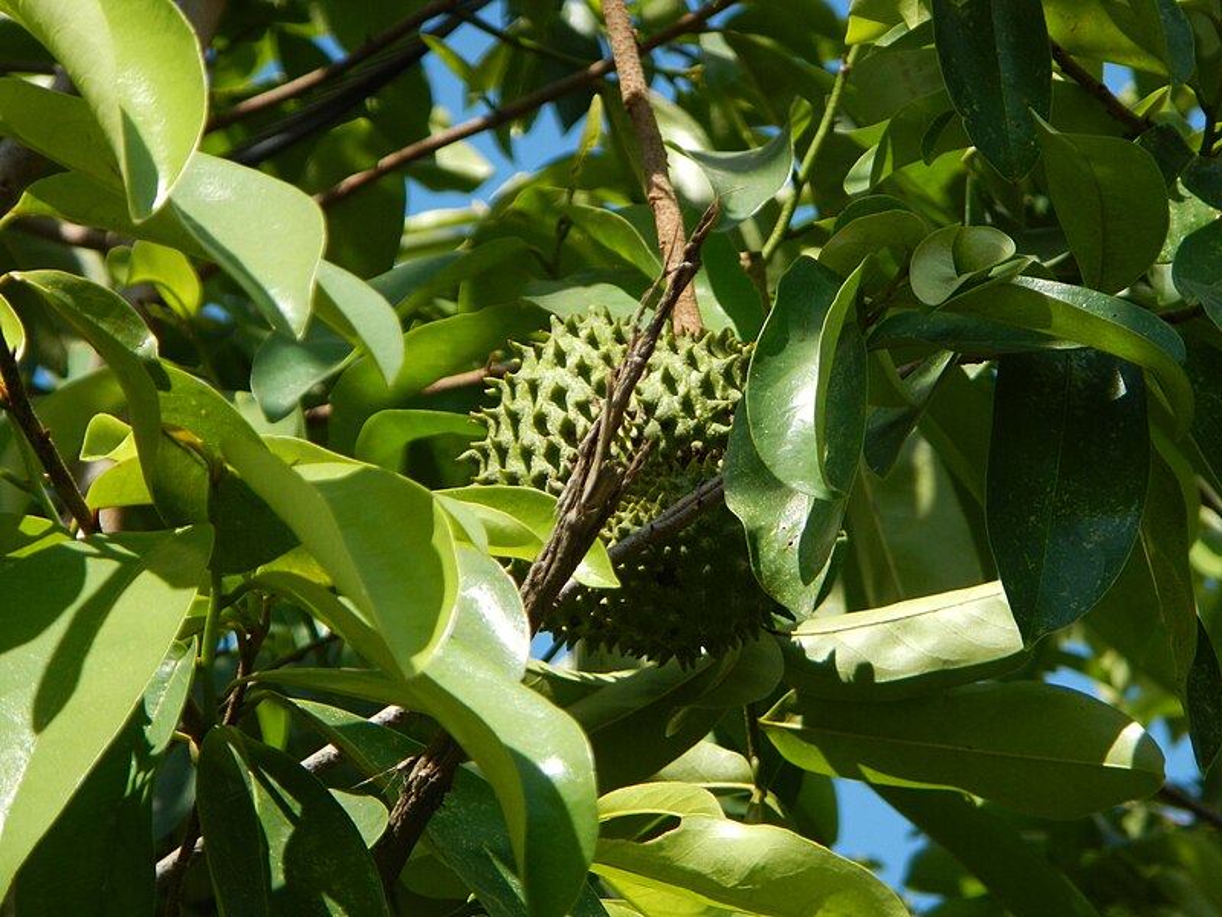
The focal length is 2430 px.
In this image, the depth of the green leaf seen at (978, 746) is roughly 887 mm.
The green spiky fruit seen at (675, 463) is at a depth of 881 mm.
The leaf stem seen at (810, 156) appears at a camera distance of 1032 mm.
The distance between the lens and the surface at (982, 760) is 888 mm.
